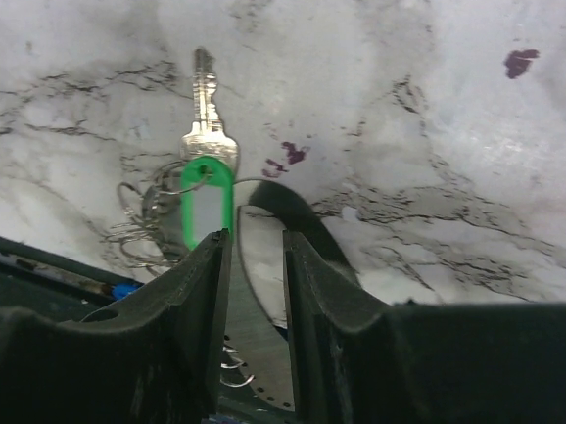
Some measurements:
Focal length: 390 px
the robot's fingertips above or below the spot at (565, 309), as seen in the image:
above
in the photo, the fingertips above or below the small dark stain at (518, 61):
below
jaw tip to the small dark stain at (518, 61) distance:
11 centimetres
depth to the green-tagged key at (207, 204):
17 centimetres
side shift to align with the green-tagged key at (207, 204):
2 centimetres to the left
